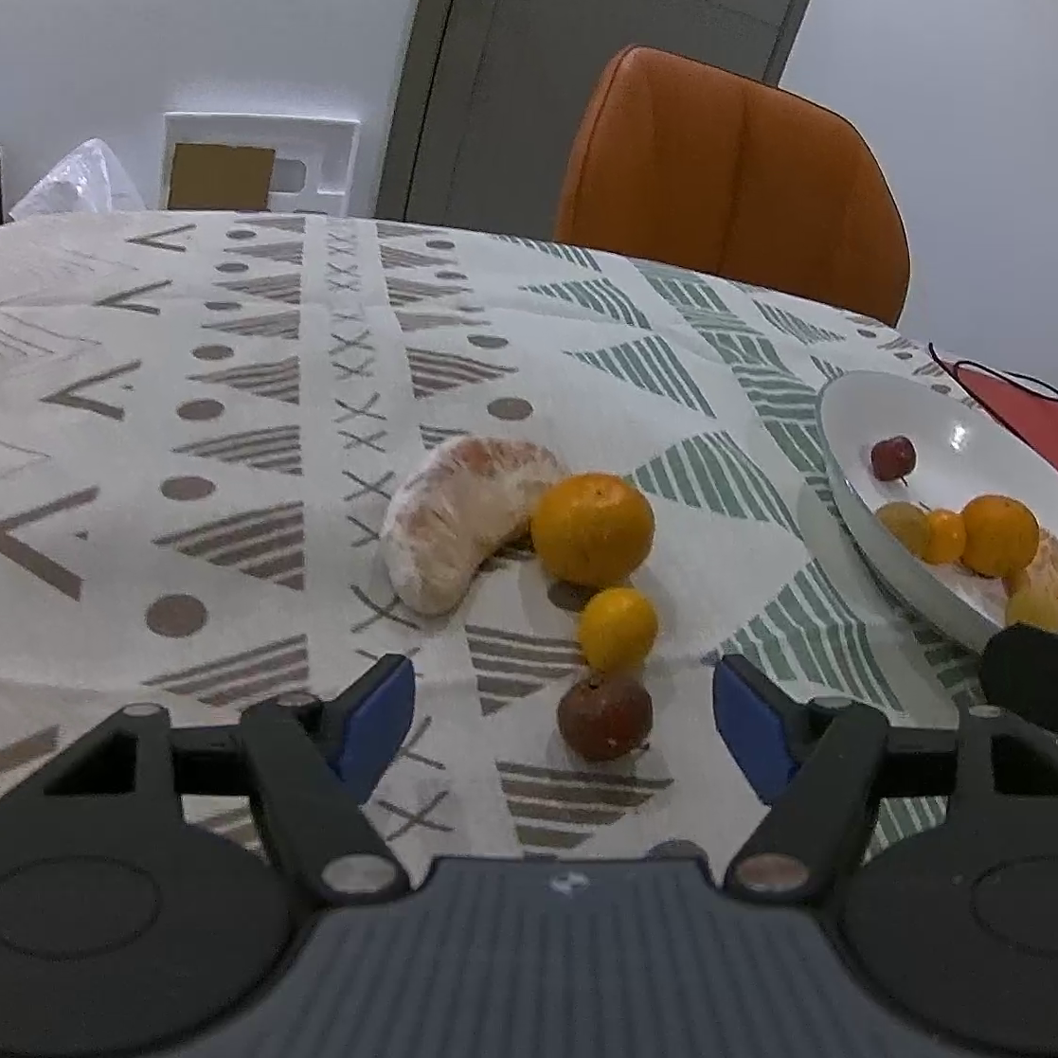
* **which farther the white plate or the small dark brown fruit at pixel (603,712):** the white plate
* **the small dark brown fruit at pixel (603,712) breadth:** 2.5 cm
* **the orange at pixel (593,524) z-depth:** 21.5 cm
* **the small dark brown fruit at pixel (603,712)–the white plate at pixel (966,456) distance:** 29.6 cm
